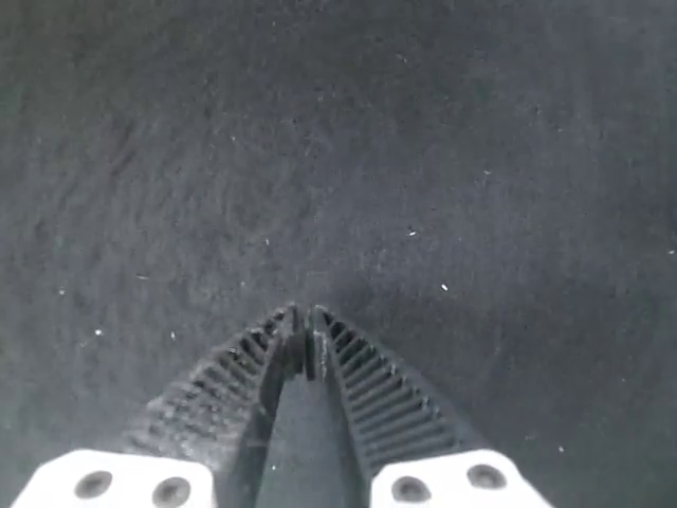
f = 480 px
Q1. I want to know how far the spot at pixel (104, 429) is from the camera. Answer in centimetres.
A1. About 14 centimetres

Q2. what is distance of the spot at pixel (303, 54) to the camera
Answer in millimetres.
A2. About 145 millimetres

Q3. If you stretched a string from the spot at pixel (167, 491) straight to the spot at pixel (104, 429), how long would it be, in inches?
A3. About 3 inches

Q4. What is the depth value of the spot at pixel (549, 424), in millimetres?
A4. About 134 millimetres

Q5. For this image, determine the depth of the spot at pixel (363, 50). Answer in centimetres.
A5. About 14 centimetres

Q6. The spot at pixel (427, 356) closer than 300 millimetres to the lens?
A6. Yep

